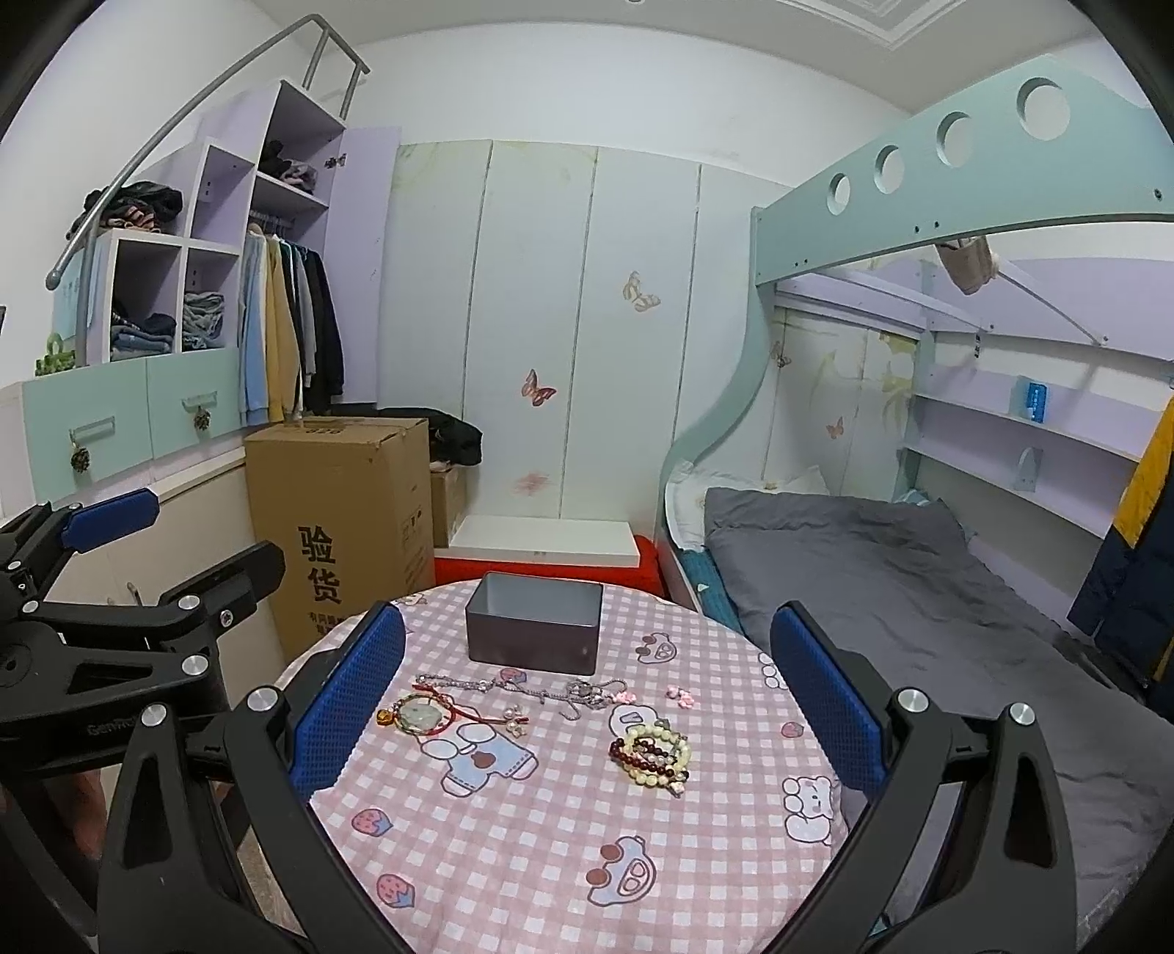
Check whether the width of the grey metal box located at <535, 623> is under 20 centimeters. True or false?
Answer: True.
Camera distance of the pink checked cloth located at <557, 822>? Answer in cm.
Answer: 27.6
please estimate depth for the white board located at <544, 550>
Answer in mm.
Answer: 1482
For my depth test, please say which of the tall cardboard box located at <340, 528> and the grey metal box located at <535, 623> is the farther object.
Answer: tall cardboard box
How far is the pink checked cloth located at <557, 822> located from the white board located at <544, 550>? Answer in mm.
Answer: 1212
